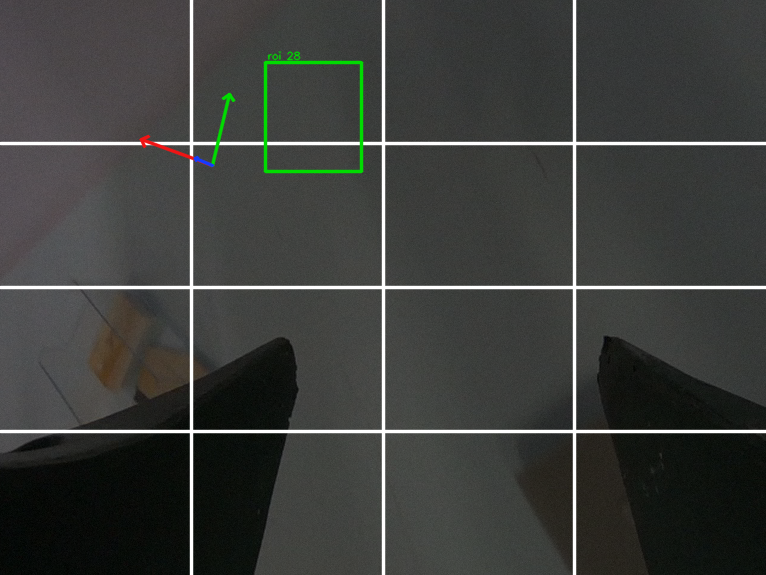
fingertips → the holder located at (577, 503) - 19 cm
